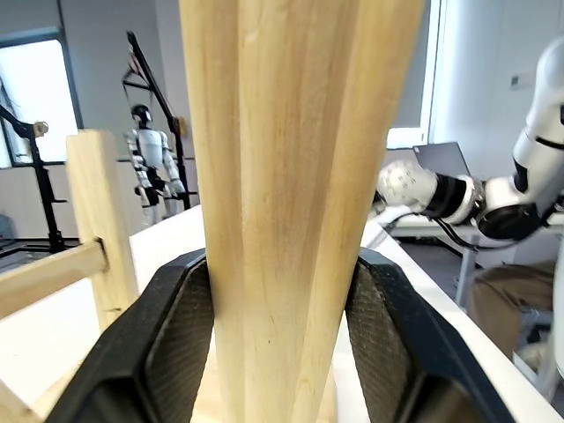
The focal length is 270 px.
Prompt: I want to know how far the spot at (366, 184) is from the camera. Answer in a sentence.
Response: Relative to the camera, the spot at (366, 184) sits at a depth of 6.3 centimetres.

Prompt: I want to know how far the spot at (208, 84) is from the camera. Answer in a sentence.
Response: Relative to the camera, the spot at (208, 84) sits at a depth of 5.6 centimetres.

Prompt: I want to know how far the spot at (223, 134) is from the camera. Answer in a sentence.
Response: Relative to the camera, the spot at (223, 134) sits at a depth of 6.0 centimetres.

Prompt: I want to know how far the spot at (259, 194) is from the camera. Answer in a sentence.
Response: Relative to the camera, the spot at (259, 194) sits at a depth of 6.4 centimetres.

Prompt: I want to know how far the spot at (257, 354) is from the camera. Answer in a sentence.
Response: Relative to the camera, the spot at (257, 354) sits at a depth of 9.1 centimetres.

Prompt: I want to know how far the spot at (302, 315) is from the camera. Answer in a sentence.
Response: Relative to the camera, the spot at (302, 315) sits at a depth of 8.1 centimetres.

